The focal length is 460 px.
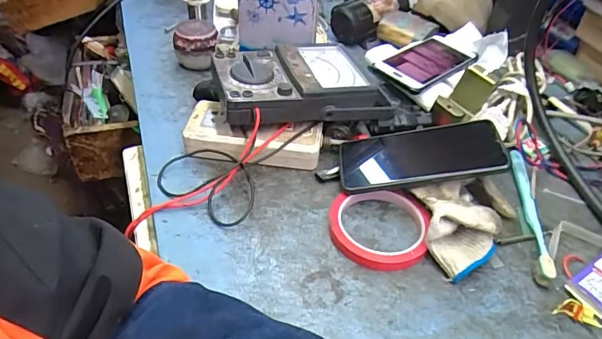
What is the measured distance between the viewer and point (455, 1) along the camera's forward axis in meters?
0.688

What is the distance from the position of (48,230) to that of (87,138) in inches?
18.02

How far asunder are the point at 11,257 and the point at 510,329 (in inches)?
14.20

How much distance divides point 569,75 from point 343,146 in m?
0.385

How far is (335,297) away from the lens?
389mm

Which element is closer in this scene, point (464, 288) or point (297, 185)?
point (464, 288)

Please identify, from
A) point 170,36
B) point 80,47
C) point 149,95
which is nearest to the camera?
point 149,95

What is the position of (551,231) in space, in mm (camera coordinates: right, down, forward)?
(247, 62, 451)

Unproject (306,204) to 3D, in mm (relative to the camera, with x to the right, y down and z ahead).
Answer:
(5, 36, 470)

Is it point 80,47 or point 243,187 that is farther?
point 80,47

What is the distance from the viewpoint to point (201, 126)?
1.653 ft

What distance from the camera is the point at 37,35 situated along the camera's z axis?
175.3cm

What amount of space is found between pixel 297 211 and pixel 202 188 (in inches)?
3.88

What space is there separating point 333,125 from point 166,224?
0.209 metres

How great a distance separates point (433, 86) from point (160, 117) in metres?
0.354

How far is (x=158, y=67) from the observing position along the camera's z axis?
0.658 metres

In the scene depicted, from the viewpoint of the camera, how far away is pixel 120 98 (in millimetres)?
719

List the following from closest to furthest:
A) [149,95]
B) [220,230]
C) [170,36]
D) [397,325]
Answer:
[397,325]
[220,230]
[149,95]
[170,36]

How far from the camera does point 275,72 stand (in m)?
0.510

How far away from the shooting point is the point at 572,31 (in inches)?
26.45

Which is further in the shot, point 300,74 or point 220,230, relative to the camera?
point 300,74

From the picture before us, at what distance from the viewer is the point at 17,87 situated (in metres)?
1.806

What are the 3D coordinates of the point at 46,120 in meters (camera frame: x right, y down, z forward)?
(-0.984, -0.189, 1.767)
